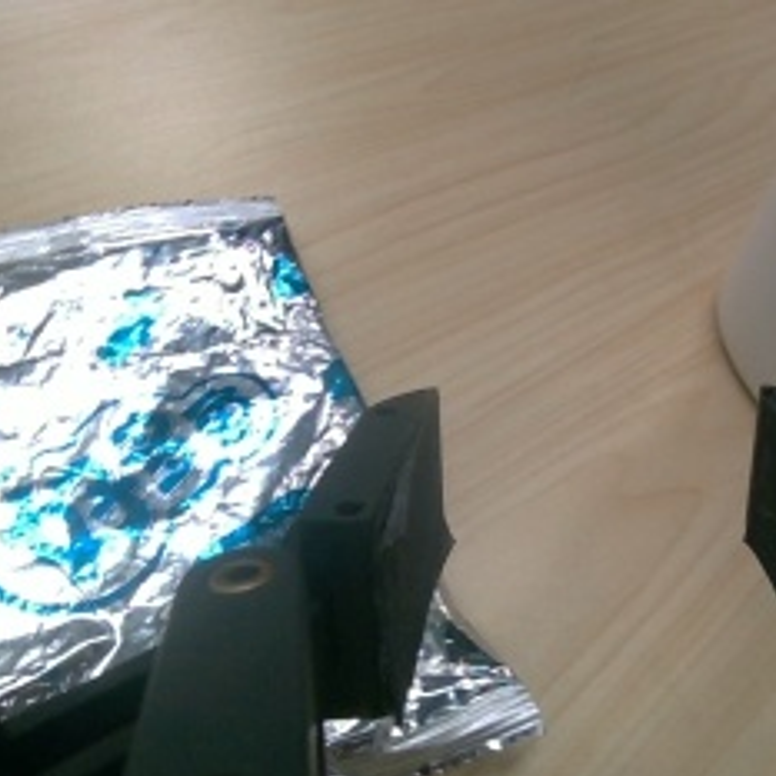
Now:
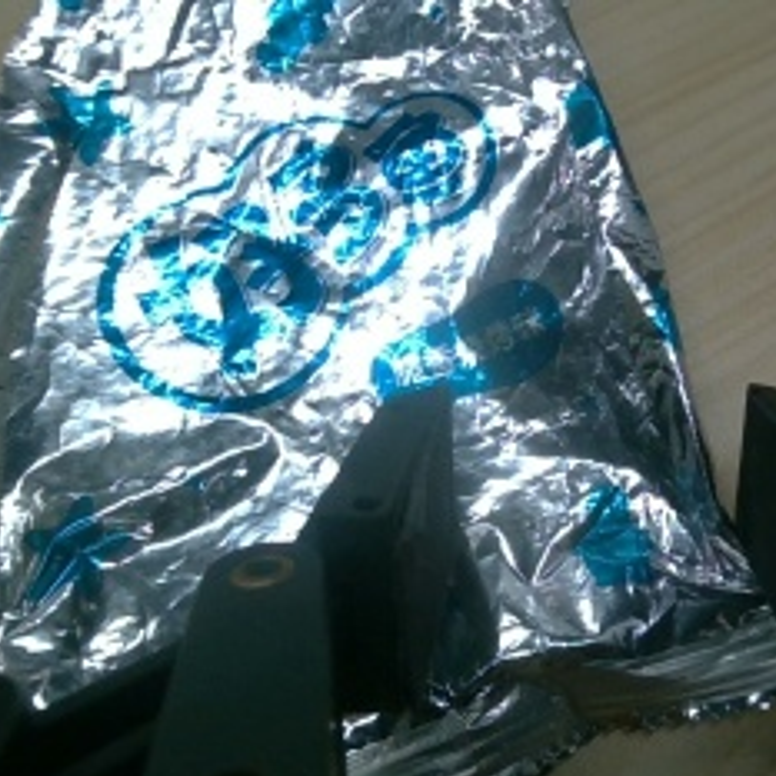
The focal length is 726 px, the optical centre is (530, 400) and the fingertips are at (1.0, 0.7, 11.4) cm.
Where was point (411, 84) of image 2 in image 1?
[214, 369]
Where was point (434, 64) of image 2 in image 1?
[230, 356]
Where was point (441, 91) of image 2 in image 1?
[236, 372]
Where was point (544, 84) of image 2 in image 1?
[308, 366]
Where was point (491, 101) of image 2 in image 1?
[272, 378]
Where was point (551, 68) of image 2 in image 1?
[312, 356]
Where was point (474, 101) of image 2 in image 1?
[261, 378]
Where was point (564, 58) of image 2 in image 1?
[320, 349]
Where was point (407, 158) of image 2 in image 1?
[214, 417]
